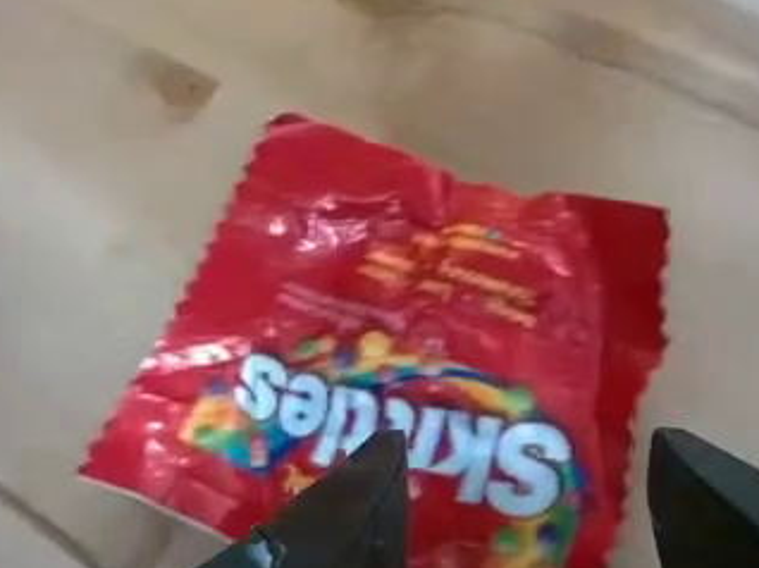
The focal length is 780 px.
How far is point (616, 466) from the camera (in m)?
0.116
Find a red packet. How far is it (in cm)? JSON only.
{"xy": [418, 304], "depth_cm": 12.9}
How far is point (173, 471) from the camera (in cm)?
12.6
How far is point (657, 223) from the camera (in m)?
0.125
